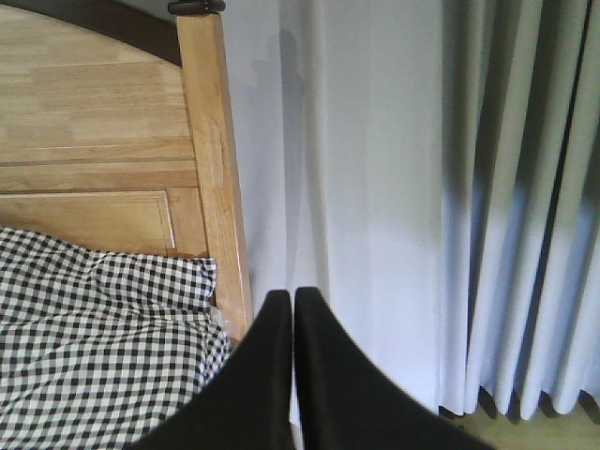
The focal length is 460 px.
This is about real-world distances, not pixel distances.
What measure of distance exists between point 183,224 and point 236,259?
0.395ft

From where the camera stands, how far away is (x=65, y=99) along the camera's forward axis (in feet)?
2.672

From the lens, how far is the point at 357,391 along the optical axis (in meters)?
0.073

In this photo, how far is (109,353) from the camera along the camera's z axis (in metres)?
0.715

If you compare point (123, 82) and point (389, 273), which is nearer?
point (123, 82)

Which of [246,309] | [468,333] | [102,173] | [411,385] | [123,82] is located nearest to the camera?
[123,82]

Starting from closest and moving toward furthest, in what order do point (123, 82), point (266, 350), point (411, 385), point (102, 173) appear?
point (266, 350)
point (123, 82)
point (102, 173)
point (411, 385)

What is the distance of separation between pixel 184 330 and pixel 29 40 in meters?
0.547

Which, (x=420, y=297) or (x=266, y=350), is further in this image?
(x=420, y=297)

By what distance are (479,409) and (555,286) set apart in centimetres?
42.9

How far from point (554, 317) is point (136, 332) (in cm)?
90.4

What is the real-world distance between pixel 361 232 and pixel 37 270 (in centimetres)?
60.2

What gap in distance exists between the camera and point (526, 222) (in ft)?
3.356

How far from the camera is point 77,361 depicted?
704mm

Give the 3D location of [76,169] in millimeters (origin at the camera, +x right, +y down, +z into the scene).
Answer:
(-392, -65, 859)

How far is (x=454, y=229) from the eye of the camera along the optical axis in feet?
3.362

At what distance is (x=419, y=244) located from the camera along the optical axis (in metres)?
0.937

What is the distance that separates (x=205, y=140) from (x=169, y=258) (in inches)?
9.78

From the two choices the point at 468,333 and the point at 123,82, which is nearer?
the point at 123,82

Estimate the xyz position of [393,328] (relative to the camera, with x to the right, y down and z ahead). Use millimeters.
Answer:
(217, 263, 988)

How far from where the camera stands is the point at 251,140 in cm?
93.9

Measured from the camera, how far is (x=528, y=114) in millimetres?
979

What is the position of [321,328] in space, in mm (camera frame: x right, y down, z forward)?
(6, 25, 95)
